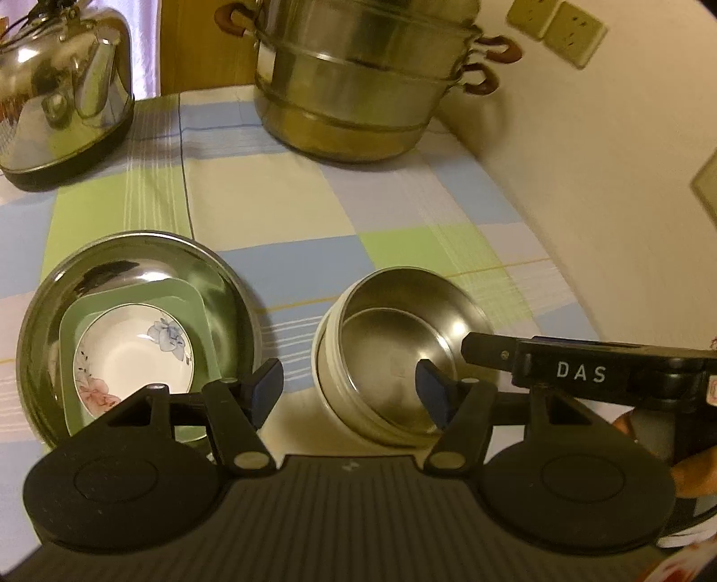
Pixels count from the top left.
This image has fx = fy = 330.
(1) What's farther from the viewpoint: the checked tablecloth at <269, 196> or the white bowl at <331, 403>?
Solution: checked tablecloth
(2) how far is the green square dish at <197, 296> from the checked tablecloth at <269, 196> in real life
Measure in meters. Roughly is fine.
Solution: 0.15
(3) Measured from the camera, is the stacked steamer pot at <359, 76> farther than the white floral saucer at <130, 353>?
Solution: Yes
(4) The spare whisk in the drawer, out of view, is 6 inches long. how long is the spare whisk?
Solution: The spare whisk is 6 inches long.
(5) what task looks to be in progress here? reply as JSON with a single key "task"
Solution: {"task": "handling or stacking bowls and dishes on a table"}
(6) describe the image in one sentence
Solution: A black gripper marked DAS is held over a table with a pastel checked cloth, with nested dishes in a metal bowl, a tilted metal bowl, a kettle and a stacked steamer pot on it.
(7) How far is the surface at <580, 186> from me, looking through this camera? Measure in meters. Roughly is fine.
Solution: 0.38
